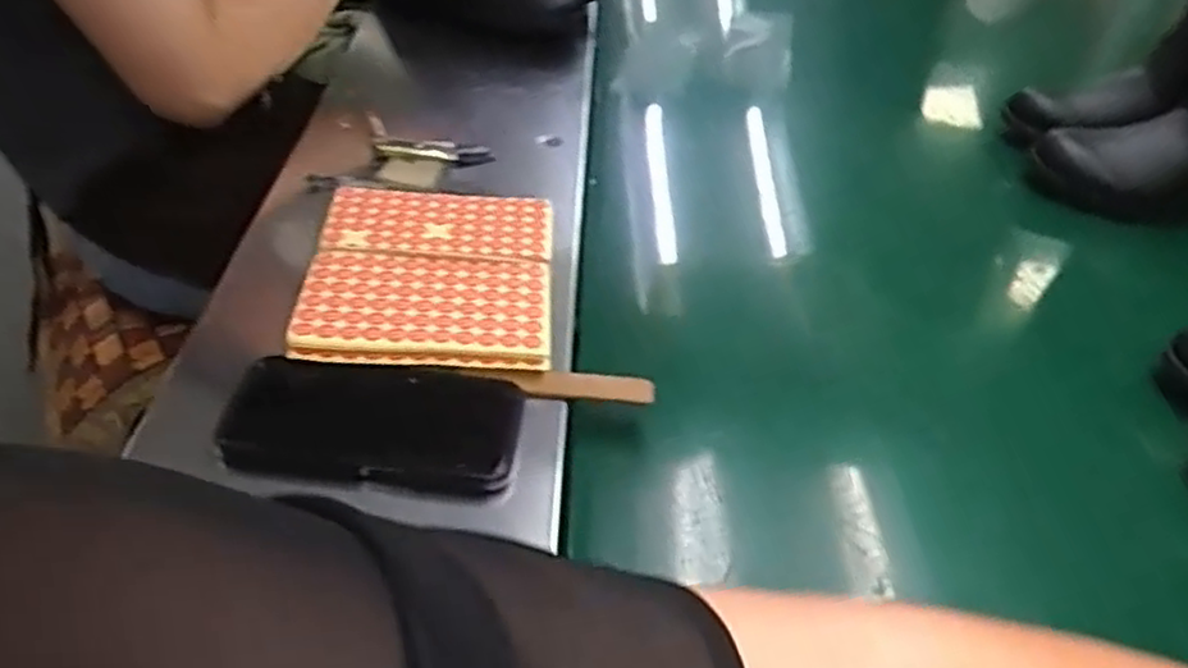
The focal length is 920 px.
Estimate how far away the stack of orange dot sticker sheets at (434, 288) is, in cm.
62.4
